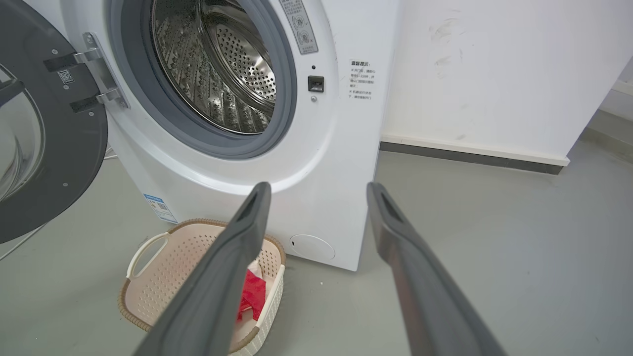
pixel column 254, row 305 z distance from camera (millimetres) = 511
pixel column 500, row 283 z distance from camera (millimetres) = 588
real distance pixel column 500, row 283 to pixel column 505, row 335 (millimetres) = 128
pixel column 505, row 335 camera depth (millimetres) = 500
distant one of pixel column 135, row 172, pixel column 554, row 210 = pixel column 554, row 210
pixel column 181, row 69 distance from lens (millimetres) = 569
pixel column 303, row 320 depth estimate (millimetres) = 544
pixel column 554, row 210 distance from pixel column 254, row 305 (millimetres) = 960
